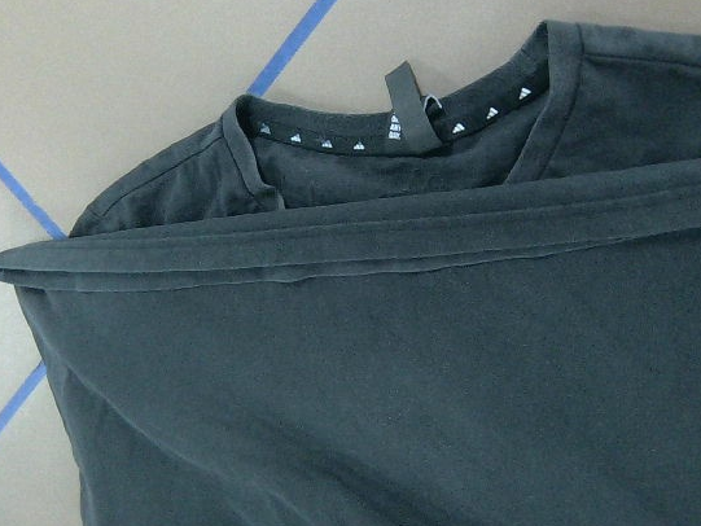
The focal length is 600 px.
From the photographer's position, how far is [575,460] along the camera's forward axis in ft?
1.013

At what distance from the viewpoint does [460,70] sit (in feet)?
1.084

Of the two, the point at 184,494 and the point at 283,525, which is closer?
the point at 283,525

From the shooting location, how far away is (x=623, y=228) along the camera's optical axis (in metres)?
0.296

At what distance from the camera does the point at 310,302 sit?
364 mm

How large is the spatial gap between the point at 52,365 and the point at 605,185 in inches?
15.42

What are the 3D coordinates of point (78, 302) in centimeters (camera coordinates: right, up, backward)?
(-19.2, -2.8, -42.6)

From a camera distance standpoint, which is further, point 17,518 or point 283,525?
point 17,518

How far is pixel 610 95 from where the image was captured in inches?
11.88

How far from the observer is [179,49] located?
387 mm

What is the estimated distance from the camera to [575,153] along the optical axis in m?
0.311

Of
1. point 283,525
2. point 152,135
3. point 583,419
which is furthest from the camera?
point 152,135

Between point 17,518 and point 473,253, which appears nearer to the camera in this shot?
point 473,253

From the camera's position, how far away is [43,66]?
42.4cm

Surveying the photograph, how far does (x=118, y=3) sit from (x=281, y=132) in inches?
5.90

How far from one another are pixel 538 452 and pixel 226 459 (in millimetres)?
192

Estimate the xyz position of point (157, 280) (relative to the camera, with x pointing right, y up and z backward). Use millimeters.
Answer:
(-127, -12, -397)

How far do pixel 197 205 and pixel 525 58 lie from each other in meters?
0.215

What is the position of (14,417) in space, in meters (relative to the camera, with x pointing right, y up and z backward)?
(-0.266, -0.123, -0.475)

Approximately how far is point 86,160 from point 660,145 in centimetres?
36.0

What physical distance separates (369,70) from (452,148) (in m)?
0.067

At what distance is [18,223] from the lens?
17.68 inches

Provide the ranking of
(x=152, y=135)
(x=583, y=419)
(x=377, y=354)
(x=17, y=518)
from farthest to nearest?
(x=17, y=518), (x=152, y=135), (x=377, y=354), (x=583, y=419)
